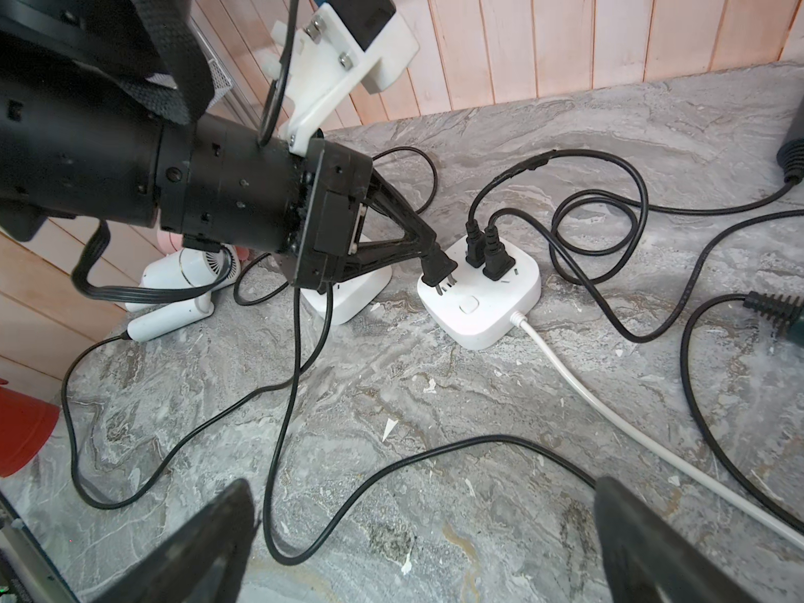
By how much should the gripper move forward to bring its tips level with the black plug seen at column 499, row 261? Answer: ~22.7 cm
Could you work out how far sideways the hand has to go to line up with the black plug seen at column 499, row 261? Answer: right 6.2 cm
